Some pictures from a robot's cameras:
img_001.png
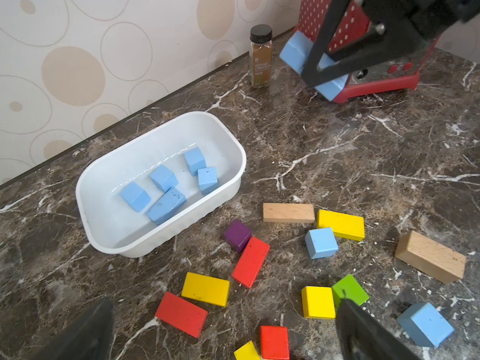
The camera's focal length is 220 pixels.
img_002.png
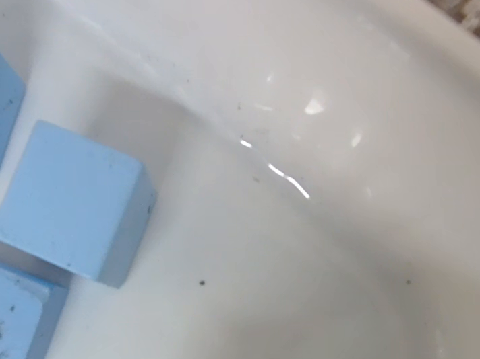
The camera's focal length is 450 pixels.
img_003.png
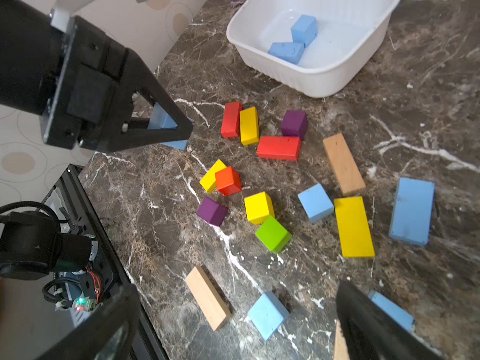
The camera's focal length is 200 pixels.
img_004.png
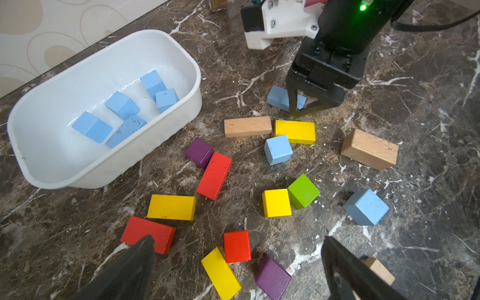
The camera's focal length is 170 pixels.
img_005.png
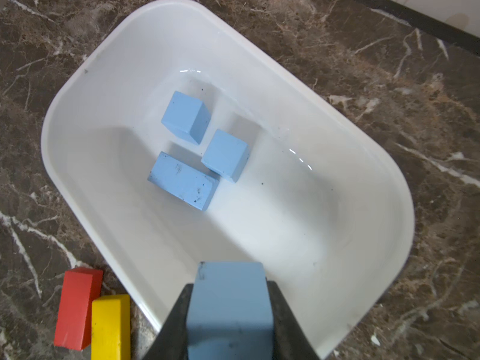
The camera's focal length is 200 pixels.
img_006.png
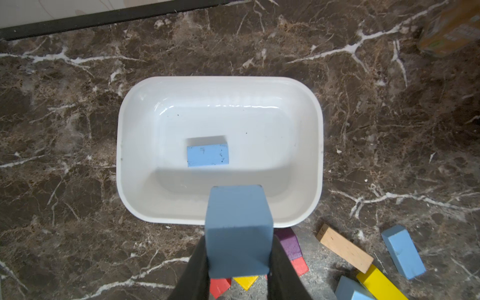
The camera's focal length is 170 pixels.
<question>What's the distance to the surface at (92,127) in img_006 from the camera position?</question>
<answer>approx. 27.3 cm</answer>
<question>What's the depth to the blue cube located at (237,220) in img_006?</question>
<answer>approx. 7.3 cm</answer>
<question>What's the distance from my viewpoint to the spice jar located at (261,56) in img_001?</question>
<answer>approx. 46.0 cm</answer>
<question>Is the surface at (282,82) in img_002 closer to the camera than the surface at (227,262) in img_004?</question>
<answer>yes</answer>
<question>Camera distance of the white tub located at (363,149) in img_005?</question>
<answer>approx. 12.5 cm</answer>
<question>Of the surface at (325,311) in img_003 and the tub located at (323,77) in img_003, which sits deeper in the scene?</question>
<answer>the tub located at (323,77) in img_003</answer>
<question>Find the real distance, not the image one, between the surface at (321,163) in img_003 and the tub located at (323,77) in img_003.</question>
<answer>approx. 10.5 cm</answer>
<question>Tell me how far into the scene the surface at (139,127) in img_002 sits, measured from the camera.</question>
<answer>approx. 14.4 cm</answer>
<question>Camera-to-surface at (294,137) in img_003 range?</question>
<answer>approx. 29.3 cm</answer>
